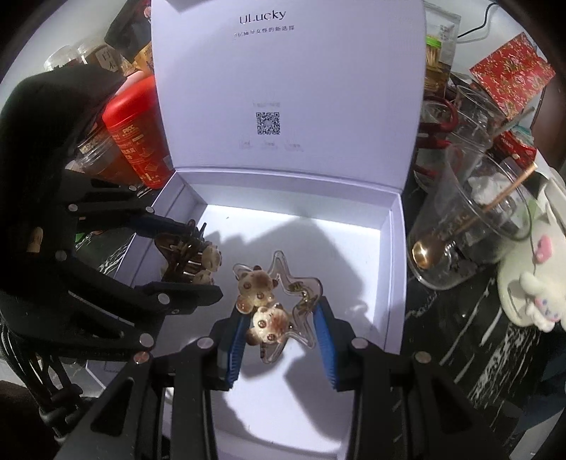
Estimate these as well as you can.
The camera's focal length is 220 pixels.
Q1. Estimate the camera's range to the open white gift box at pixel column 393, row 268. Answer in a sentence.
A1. The estimated depth of the open white gift box at pixel column 393, row 268 from the camera is 0.153 metres.

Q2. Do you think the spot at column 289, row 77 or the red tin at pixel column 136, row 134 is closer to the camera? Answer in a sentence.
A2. Weighing the spot at column 289, row 77 against the red tin at pixel column 136, row 134 for camera distance, the nearer is the spot at column 289, row 77.

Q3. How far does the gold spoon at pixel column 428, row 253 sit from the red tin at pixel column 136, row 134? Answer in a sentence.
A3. The straight-line distance between the red tin at pixel column 136, row 134 and the gold spoon at pixel column 428, row 253 is 0.319 metres.

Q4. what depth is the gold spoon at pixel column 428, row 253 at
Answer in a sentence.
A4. The gold spoon at pixel column 428, row 253 is at a depth of 0.148 metres.

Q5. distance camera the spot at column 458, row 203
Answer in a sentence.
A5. From the lens, the spot at column 458, row 203 is about 0.097 metres away.

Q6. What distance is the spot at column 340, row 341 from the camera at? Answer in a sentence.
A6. The spot at column 340, row 341 appears at a camera distance of 0.079 metres.

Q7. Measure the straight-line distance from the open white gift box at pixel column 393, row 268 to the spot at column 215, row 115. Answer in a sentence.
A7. The vector from the open white gift box at pixel column 393, row 268 to the spot at column 215, row 115 has a length of 0.187 metres.

